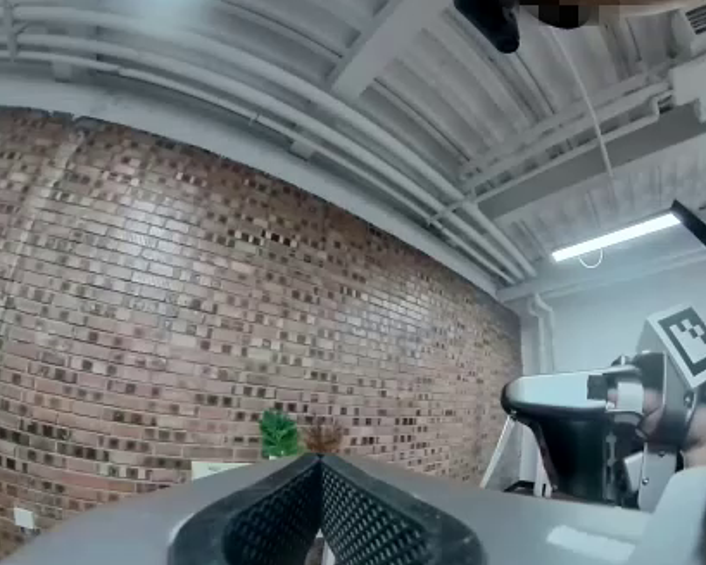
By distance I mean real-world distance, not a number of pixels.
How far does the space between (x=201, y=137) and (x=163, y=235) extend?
0.680 metres

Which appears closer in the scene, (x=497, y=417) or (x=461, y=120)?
(x=461, y=120)

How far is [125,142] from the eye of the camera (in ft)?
3.369

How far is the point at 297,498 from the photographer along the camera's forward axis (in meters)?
0.073

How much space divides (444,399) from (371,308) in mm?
1014

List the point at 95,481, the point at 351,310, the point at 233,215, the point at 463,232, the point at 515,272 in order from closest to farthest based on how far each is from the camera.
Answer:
the point at 95,481 → the point at 233,215 → the point at 351,310 → the point at 463,232 → the point at 515,272

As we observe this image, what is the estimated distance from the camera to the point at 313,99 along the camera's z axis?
4.151 ft

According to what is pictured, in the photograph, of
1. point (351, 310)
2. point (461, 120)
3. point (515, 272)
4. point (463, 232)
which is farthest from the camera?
point (515, 272)

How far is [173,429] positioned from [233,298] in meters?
0.664

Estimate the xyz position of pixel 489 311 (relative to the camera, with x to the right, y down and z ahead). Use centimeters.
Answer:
(156.2, 29.1, 286.8)

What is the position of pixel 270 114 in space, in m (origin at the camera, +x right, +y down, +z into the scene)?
(-0.429, -0.958, 1.342)

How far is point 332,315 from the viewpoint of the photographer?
149.6 cm

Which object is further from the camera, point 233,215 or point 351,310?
point 351,310

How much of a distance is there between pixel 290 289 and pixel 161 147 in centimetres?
106.9

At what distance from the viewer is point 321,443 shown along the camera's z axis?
3.294 ft

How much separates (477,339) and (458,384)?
0.600m

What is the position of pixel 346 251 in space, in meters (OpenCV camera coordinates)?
(-0.043, -0.203, 1.719)

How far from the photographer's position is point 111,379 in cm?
72.4

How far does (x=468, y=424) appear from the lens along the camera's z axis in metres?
2.089

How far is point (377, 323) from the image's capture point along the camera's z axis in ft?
5.578

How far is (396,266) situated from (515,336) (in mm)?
2404

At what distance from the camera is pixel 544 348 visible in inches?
114.35
